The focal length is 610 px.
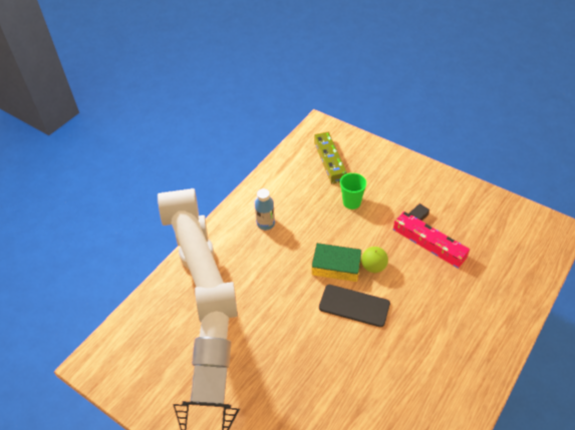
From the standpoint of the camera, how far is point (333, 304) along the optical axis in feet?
4.765

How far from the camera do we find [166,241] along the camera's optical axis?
2580mm

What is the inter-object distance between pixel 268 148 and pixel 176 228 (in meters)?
1.751

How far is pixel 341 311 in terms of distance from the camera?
1.440 meters

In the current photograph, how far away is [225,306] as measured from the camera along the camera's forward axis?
1.133 meters

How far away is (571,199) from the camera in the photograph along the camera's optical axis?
2661mm

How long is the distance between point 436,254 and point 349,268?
0.763 ft

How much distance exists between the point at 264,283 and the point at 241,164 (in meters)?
1.419

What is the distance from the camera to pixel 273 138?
2.967 m

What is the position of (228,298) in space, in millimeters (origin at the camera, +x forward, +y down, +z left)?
(1134, 154, 110)

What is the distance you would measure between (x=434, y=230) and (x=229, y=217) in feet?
1.761

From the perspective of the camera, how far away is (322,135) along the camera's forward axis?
178.9 cm

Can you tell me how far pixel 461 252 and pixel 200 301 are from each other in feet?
2.288

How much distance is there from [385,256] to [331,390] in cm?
35.4

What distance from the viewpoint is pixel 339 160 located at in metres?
1.721

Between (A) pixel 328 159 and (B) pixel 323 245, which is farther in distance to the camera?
(A) pixel 328 159

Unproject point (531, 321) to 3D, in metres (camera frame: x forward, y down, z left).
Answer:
(1.418, 0.245, -0.563)

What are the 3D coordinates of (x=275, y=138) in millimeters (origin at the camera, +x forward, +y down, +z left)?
(2966, -370, 58)

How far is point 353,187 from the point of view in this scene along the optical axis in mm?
1658
